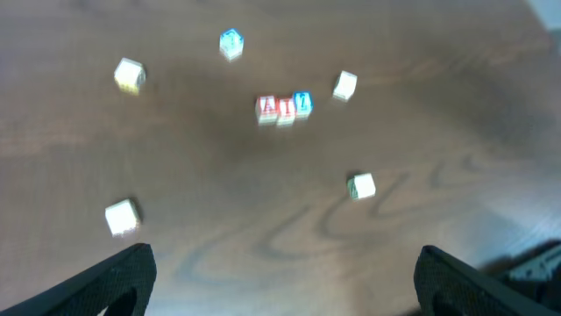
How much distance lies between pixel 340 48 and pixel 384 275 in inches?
16.59

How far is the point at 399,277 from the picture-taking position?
44.4 centimetres

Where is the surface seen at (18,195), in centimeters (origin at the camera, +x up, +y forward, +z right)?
(-4.8, 36.4, -34.1)

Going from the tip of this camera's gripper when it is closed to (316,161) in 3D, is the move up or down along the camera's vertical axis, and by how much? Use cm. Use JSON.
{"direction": "up", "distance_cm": 2.8}

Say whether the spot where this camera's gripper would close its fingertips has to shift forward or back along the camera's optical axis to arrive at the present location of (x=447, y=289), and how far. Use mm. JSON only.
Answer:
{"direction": "back", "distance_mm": 18}

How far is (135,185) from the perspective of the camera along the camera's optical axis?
0.400 meters

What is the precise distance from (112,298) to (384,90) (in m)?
0.567

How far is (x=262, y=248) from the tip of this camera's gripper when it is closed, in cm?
33.3

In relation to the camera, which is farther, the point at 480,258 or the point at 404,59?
the point at 404,59

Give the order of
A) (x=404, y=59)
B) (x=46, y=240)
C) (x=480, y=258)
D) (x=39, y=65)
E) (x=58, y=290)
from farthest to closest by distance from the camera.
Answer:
(x=404, y=59) > (x=480, y=258) > (x=39, y=65) > (x=46, y=240) > (x=58, y=290)

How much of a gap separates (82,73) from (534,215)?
2.739 feet

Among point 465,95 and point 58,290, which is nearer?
point 58,290

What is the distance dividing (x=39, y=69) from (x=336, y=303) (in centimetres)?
55.8

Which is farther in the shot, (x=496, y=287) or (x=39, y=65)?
(x=39, y=65)

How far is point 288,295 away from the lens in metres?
0.400

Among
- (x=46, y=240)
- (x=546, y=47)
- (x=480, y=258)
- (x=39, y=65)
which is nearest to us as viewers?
(x=46, y=240)

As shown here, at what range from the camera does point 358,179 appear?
45.1 centimetres

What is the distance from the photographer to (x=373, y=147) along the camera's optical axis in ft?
1.671

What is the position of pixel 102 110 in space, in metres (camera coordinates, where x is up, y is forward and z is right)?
(0.072, 0.423, -0.269)

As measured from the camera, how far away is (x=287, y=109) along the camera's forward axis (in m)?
0.461

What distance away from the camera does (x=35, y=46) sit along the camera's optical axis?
430 mm

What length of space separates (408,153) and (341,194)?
0.528 feet

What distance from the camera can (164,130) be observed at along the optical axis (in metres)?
0.434

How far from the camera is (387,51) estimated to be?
0.592m

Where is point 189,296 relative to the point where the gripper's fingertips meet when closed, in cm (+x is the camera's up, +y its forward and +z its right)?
(-14.8, 27.8, -12.1)

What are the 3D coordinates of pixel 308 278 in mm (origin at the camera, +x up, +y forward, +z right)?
(-175, 413, 37)

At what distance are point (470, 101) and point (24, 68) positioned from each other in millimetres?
802
